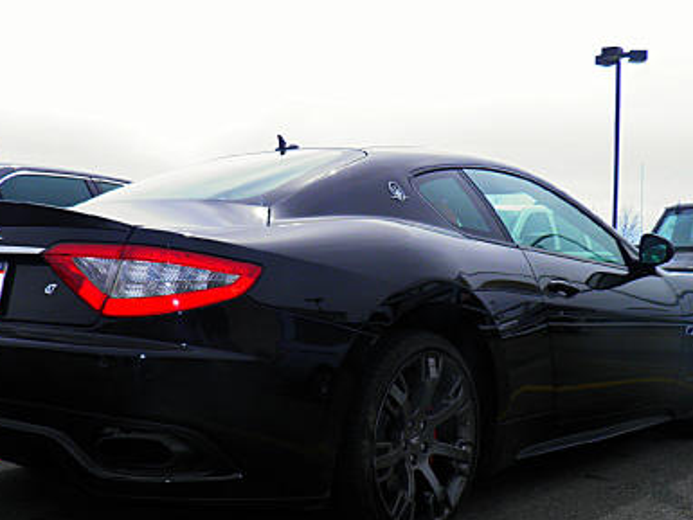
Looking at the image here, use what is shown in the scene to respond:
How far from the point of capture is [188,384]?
2.57m

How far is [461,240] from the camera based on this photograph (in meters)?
3.51

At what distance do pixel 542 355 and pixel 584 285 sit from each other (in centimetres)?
55

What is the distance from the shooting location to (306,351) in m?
2.75

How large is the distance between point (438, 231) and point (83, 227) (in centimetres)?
133

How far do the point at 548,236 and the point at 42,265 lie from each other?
2247 millimetres

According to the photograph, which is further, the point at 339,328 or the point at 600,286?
the point at 600,286

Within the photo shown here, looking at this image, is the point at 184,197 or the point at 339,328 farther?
the point at 184,197

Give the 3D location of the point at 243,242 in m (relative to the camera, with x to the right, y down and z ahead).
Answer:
(-0.30, -0.05, 2.77)

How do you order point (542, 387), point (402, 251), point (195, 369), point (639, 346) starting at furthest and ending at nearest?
point (639, 346), point (542, 387), point (402, 251), point (195, 369)

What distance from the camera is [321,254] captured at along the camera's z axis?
290cm

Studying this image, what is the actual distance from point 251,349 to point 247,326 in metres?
0.07

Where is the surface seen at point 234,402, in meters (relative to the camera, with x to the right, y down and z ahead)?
(-0.31, 0.40, 2.63)

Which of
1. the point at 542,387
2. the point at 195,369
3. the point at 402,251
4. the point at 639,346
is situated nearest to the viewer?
the point at 195,369

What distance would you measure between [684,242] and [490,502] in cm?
597

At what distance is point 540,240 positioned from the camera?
13.4 ft

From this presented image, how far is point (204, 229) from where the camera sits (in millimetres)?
2800

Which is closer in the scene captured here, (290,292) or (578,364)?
(290,292)

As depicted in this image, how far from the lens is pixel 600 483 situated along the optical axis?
4.22 meters

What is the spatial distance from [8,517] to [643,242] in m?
3.25

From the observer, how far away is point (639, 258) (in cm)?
482

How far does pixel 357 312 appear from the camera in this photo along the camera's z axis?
289cm

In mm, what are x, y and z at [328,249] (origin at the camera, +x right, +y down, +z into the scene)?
(-57, -33, 2940)
